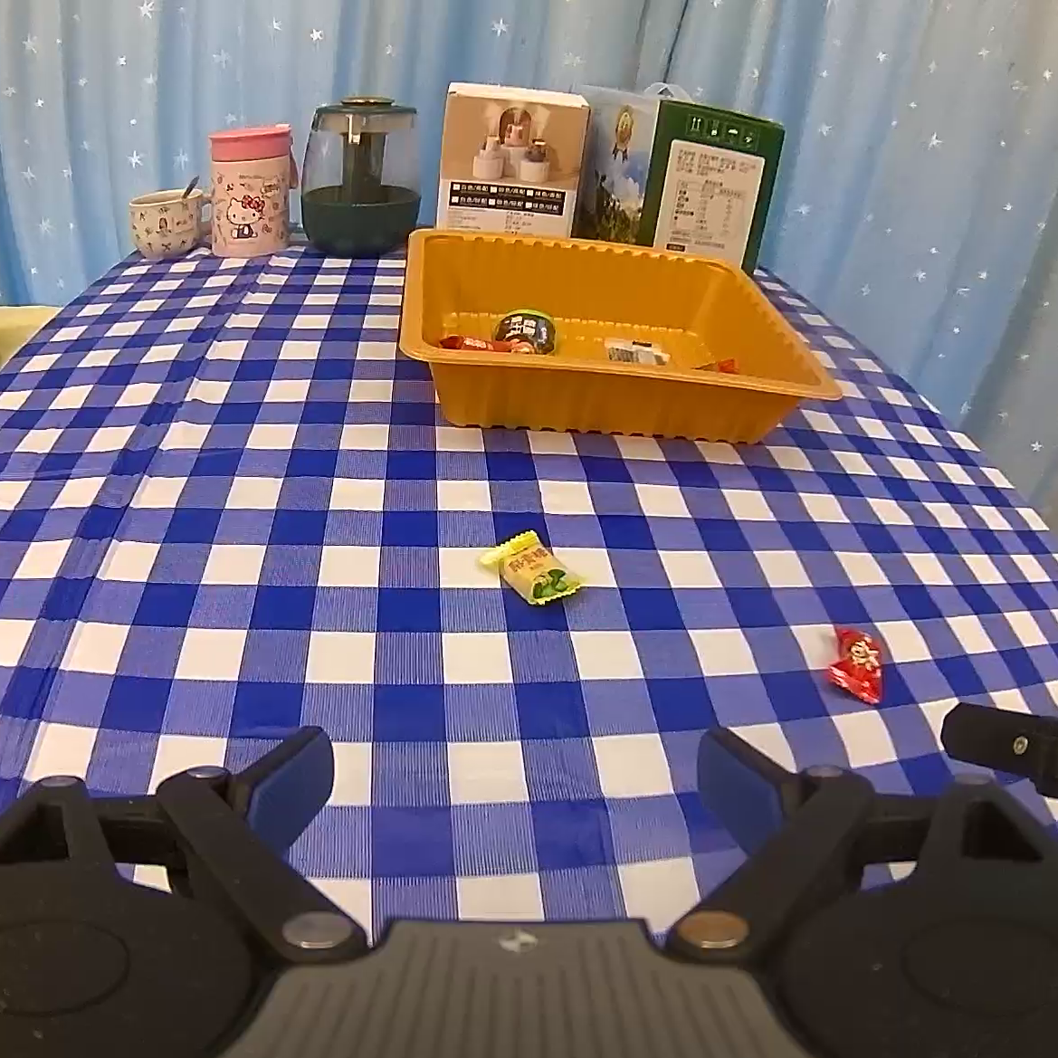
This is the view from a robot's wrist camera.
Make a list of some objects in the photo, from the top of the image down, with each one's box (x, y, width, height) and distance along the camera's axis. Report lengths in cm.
white cardboard box: [436, 82, 153, 155], 55.2 cm
green box: [575, 87, 210, 185], 49.7 cm
dark green electric kettle: [301, 97, 119, 160], 61.3 cm
pink thermos: [210, 124, 87, 133], 56.5 cm
white patterned mug: [129, 188, 80, 72], 58.1 cm
orange plastic basket: [400, 230, 442, 212], 46.1 cm
yellow candy: [480, 531, 101, 74], 31.1 cm
red candy: [827, 626, 55, 79], 28.0 cm

